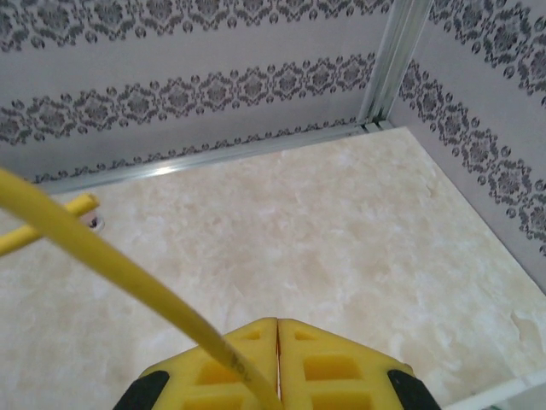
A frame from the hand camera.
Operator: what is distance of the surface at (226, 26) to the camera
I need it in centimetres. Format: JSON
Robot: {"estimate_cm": 45.4}
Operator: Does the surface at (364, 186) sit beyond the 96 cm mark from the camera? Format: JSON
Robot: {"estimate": false}
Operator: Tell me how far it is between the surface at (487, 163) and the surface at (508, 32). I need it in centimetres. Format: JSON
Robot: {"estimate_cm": 16.2}
